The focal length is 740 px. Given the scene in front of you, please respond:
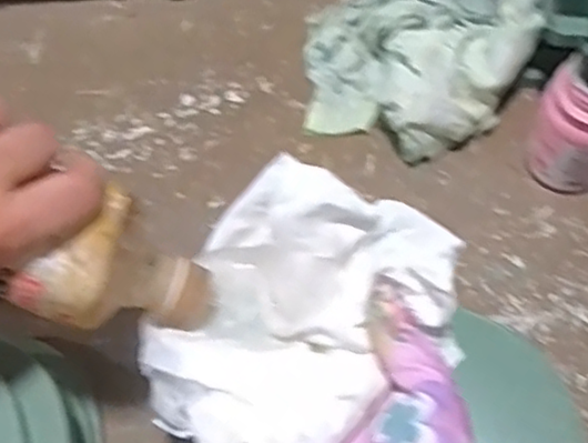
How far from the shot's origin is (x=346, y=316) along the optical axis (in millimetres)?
332

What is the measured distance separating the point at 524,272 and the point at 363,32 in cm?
19.9

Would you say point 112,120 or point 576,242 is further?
point 112,120

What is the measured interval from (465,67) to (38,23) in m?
0.335

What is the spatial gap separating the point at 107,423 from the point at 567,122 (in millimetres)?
325

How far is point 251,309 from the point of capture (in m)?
0.361

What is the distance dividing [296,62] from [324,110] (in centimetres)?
5.2

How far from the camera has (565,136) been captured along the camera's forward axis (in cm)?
43.7

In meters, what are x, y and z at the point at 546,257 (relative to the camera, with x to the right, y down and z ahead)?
(0.162, 0.023, 0.468)

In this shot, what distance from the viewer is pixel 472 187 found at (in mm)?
492

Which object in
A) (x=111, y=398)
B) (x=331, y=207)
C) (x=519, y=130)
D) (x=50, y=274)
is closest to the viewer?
(x=50, y=274)

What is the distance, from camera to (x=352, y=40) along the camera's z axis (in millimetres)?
538

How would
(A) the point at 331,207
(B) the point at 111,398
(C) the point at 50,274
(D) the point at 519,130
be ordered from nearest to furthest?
(C) the point at 50,274 → (A) the point at 331,207 → (B) the point at 111,398 → (D) the point at 519,130

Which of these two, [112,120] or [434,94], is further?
[112,120]

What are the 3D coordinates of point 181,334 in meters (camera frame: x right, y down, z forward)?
(-0.054, 0.054, 0.350)

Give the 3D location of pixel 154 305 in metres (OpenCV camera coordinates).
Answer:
(-0.063, 0.038, 0.336)

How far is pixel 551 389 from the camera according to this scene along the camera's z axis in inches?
16.46

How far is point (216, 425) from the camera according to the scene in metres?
0.308

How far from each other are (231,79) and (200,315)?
253mm

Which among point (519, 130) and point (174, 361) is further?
point (519, 130)

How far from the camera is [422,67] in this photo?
473 millimetres

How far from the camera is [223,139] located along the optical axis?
0.527m

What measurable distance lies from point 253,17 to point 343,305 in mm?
315
